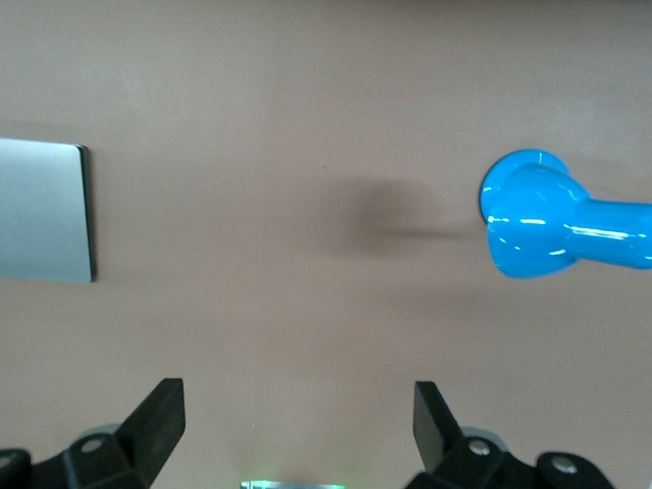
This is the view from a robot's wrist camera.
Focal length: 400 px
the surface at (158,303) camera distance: 64 cm
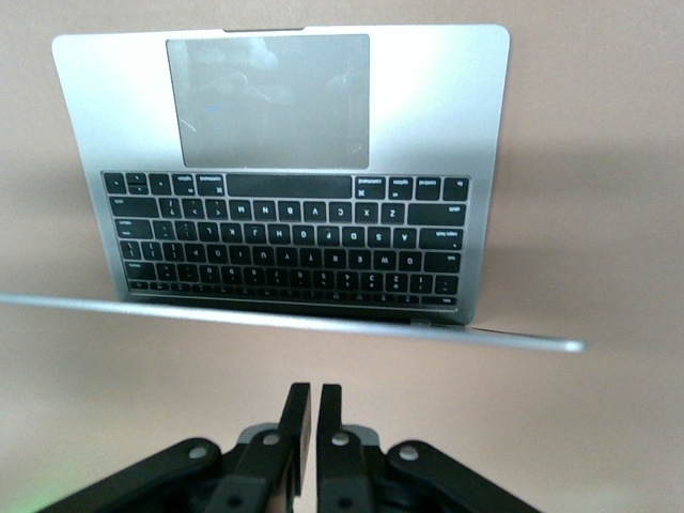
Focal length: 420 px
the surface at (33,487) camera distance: 49 cm
